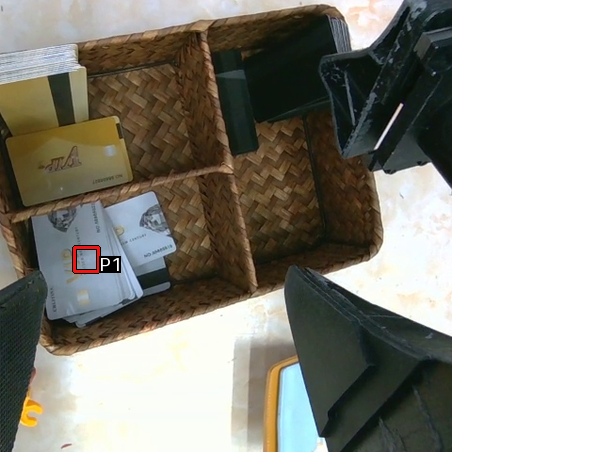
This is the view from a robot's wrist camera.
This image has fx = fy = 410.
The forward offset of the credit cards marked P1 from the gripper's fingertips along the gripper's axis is 0.100 meters.
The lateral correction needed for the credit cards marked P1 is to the left.
